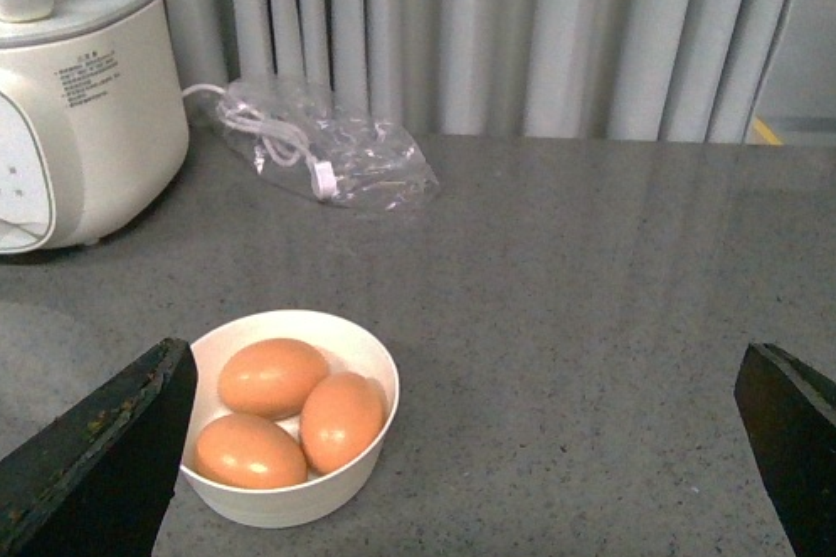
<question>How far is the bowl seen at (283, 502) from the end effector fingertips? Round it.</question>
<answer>23 centimeters</answer>
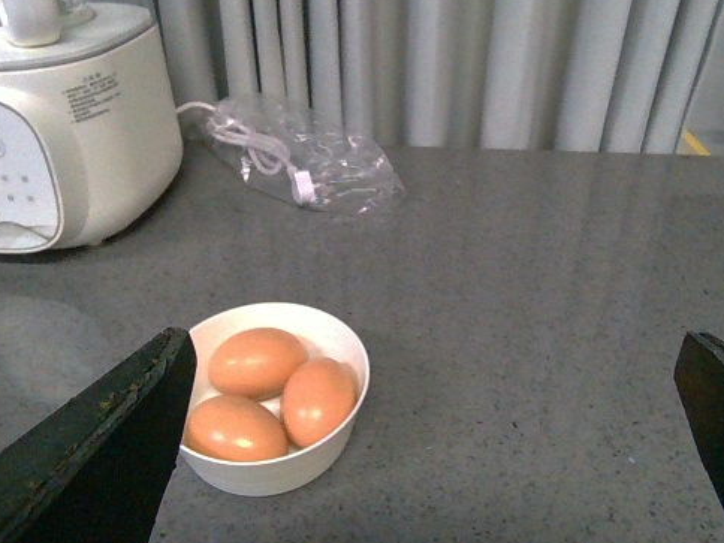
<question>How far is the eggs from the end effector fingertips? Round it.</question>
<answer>27 centimeters</answer>
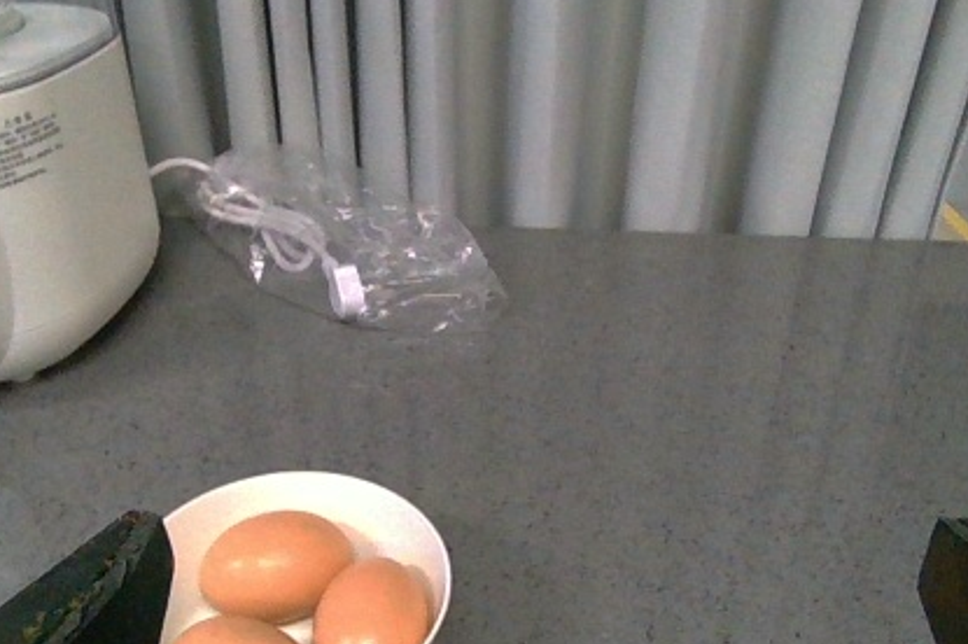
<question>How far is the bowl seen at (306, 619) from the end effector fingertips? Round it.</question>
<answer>28 centimeters</answer>
